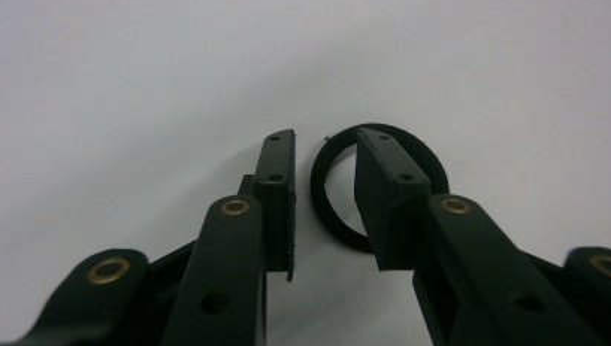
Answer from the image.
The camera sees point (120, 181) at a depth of 11.6 cm.
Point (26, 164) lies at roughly 11.6 cm from the camera.
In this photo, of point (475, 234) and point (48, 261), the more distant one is point (48, 261).
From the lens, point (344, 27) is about 13.3 cm away.
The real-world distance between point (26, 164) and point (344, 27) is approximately 13.2 cm.
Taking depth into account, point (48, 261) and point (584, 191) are 19.2 cm apart.
